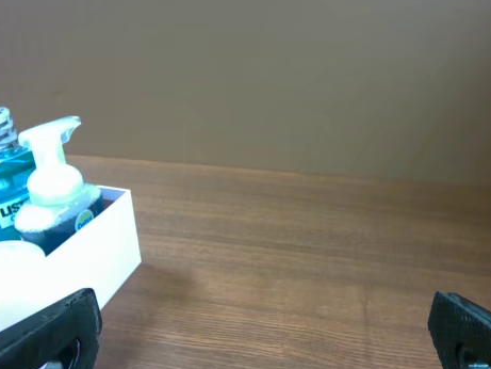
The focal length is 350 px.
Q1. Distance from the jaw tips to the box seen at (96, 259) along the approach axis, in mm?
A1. That'd be 178 mm.

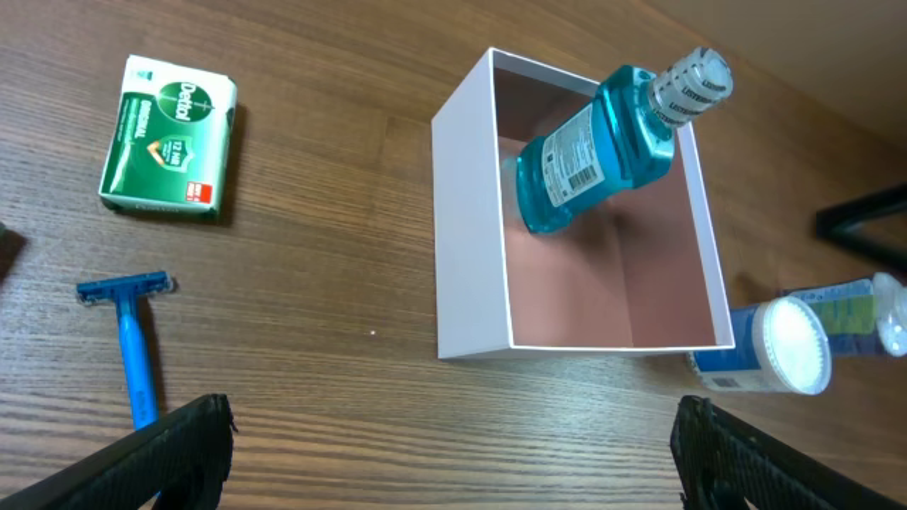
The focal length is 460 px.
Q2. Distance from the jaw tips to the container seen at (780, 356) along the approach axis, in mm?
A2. That'd be 221 mm.

